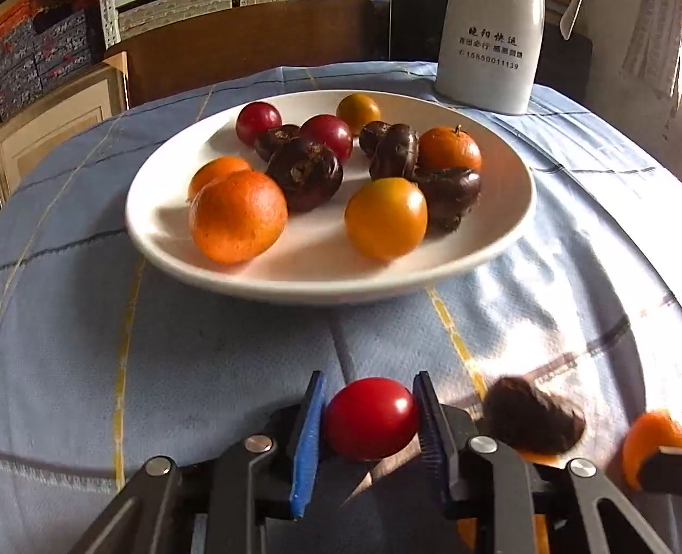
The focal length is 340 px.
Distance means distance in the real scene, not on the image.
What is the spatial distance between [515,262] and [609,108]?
5.015 feet

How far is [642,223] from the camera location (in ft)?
0.70

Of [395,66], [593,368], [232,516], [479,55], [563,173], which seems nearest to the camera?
[232,516]

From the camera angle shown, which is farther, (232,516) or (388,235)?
(388,235)

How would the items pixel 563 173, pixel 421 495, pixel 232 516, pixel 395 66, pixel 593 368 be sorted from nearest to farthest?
1. pixel 232 516
2. pixel 421 495
3. pixel 593 368
4. pixel 563 173
5. pixel 395 66

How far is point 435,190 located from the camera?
155 mm

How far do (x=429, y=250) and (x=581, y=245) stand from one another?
0.396 ft

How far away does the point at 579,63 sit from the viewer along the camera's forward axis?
0.95 metres

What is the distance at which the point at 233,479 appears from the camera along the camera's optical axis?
6.3 centimetres

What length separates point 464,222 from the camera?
0.18 m

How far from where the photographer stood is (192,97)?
16.64 inches

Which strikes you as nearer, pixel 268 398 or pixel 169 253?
pixel 268 398

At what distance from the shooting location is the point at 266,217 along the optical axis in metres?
0.14

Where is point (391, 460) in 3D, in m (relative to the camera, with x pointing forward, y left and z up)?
(0.107, -0.017, -0.066)

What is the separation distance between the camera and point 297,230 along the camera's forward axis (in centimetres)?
18.1

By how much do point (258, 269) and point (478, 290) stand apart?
10.9 cm

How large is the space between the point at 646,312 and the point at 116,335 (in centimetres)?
31.2

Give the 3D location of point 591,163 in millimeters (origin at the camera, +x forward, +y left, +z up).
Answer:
(286, -279, 136)

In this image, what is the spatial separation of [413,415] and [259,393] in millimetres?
63

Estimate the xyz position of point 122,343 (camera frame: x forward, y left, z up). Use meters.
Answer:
(0.142, 0.113, -0.031)

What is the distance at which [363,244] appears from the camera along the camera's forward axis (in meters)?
0.15

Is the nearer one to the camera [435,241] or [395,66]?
[435,241]

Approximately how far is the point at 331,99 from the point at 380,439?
0.29 meters
